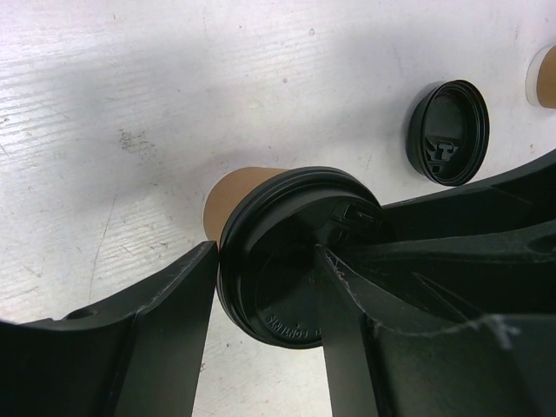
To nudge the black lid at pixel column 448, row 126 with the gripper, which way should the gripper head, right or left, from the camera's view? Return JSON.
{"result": "right"}

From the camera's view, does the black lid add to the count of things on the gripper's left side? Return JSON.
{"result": "no"}

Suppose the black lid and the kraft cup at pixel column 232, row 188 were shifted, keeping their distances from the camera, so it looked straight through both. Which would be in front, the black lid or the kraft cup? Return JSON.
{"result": "the kraft cup"}

